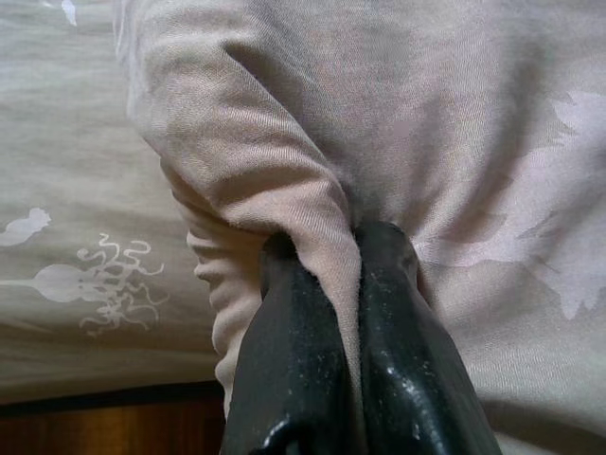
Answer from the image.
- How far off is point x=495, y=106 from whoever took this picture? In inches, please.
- about 4.1 in
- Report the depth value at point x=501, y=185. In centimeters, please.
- about 10.5 cm
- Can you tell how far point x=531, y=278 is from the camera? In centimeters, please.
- about 9.8 cm
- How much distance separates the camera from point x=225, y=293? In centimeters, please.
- about 12.6 cm
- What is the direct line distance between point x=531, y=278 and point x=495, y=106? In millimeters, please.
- about 47 mm
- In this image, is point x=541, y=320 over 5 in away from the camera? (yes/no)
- no
